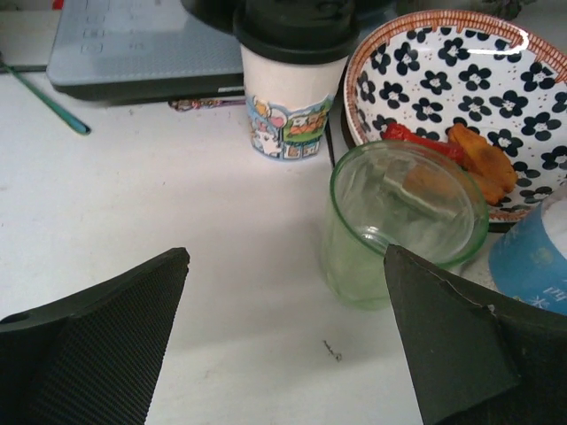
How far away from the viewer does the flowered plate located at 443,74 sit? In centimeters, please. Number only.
31.5
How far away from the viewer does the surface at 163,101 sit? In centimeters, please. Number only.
34.2
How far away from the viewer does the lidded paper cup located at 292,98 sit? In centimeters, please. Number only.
24.5
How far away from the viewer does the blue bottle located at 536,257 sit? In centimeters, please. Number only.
18.1
